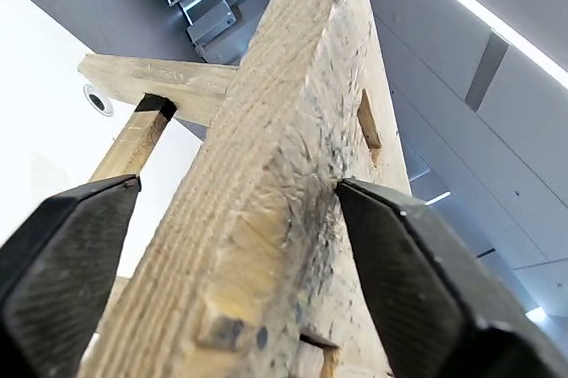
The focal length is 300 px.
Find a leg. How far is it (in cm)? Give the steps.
Position in the image: (131, 144)
Endpoints: (118, 133), (150, 154)
Apparent span = √((150 - 118)² + (154 - 133)²) = 38 px
Physical span ≈ 1.9 cm
Distance from the camera = focal length × physical span / apparent span = 300 × 1.9 / 38 = 15.0 cm
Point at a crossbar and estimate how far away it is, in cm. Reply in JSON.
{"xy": [166, 85], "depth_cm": 14.1}
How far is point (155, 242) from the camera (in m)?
0.073
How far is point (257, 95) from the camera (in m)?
0.089
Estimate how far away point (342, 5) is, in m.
0.103
